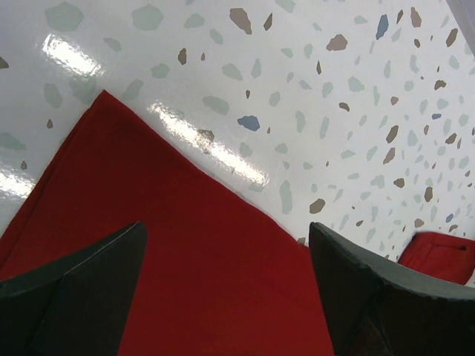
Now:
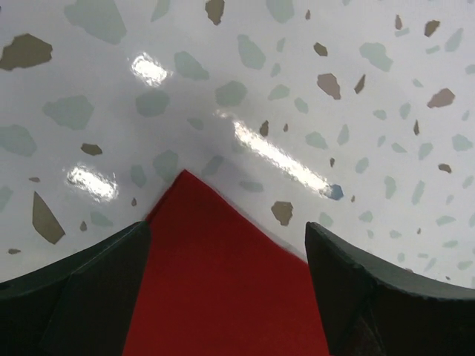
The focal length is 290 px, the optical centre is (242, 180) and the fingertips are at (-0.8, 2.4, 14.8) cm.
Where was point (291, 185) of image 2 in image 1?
[211, 114]
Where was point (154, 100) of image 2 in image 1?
[65, 14]
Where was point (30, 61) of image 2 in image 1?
out of view
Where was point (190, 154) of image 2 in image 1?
[109, 76]
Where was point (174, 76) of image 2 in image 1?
out of view
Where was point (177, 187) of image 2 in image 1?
[97, 109]
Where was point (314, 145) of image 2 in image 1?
[230, 76]
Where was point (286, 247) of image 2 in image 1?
[211, 176]
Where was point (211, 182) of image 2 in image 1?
[132, 106]
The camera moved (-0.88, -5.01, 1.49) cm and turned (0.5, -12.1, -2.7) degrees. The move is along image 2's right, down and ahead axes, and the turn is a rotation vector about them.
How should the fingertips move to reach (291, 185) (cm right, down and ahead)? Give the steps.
Match in image 1: (211, 114)
Lens distortion: small
Corrected for the turn = (211, 114) rotated by (-0.5, 12.1, 2.7) degrees = (276, 117)
Disparity in y = 117 - 185 = -68 px
Pixels from centre = 117 - 180 = -63 px
Depth = (focal length * move down - pixels from centre * move ahead) / disparity = (290 * (-5.01) - (-63) * 1.49) / (-68) = (-1452.9 - (-93.87)) / (-68) = -1359.03 / (-68) = 20.0 cm
Right of the camera = (x - centre x) * depth / focal length = (291 - 242) * 20.0 / 290 = 3.4 cm
Down from the camera = (y - centre y) * depth / focal length = (185 - 180) * 20.0 / 290 = 0.3 cm
Offset = (right, down, depth) - fingertips = (3.4, 0.3, 20.0) - (-0.8, 2.4, 14.8) = (4.2, -2.1, 5.2) cm
Is that point where the fingertips would close? no
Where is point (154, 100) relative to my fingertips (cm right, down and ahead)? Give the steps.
Match in image 1: (65, 14)
Lens distortion: small
Corrected for the turn = (65, 14) rotated by (-0.5, 12.1, 2.7) degrees = (148, 27)
Disparity in y = 27 - 100 = -73 px
Pixels from centre = 27 - 180 = -153 px
Depth = (focal length * move down - pixels from centre * move ahead) / disparity = (290 * (-5.01) - (-153) * 1.49) / (-73) = (-1452.9 - (-227.97)) / (-73) = -1224.93 / (-73) = 16.8 cm
Right of the camera = (x - centre x) * depth / focal length = (154 - 242) * 16.8 / 290 = -5.1 cm
Down from the camera = (y - centre y) * depth / focal length = (100 - 180) * 16.8 / 290 = -4.6 cm
Offset = (right, down, depth) - fingertips = (-5.1, -4.6, 16.8) - (-0.8, 2.4, 14.8) = (-4.3, -7.0, 2.0) cm
Is that point where the fingertips would close? no
